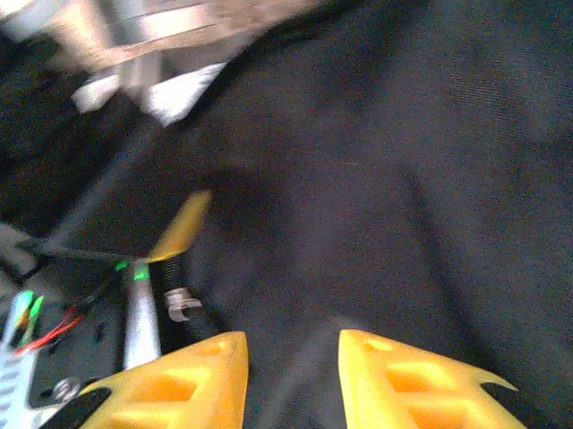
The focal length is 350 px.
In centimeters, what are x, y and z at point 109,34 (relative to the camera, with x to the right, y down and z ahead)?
(-8.0, -8.1, 15.4)

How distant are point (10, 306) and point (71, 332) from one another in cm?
8.8

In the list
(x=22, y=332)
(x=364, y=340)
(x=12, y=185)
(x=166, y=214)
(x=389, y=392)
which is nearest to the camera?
(x=389, y=392)

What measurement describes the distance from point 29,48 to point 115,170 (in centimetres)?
4.7

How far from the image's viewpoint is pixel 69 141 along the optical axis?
0.115 metres

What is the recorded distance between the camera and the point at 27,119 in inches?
4.16

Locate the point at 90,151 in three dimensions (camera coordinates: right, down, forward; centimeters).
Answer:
(-6.8, -2.1, 11.8)

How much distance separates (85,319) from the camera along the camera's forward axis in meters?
0.273

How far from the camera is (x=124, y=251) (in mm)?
127

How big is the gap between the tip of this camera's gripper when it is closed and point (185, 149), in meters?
0.083

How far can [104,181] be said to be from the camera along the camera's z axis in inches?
4.62

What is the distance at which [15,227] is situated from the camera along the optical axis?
4.17 inches

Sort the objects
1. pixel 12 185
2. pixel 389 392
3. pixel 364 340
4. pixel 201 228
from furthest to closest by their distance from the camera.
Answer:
pixel 201 228
pixel 12 185
pixel 364 340
pixel 389 392

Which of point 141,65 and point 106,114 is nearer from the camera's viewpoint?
point 106,114

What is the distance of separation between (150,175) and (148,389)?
79mm

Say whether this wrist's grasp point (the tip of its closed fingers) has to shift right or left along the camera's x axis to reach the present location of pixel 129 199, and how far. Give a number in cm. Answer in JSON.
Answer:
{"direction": "left", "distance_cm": 5.7}

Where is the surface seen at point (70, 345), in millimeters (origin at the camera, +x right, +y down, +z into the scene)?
(-167, 101, 264)

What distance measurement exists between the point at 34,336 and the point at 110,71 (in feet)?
1.152

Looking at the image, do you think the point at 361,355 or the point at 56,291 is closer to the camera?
the point at 361,355

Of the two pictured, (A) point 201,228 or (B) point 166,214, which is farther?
(A) point 201,228

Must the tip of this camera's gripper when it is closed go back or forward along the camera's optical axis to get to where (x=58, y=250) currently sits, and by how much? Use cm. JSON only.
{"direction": "forward", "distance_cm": 2.0}

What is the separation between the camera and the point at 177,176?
0.442ft

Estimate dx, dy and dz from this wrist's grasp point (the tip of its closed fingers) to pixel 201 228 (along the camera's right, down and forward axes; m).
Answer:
(-0.058, -0.026, 0.136)

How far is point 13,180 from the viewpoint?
104 millimetres

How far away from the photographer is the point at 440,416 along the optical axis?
59 millimetres

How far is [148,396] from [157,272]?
0.153 metres
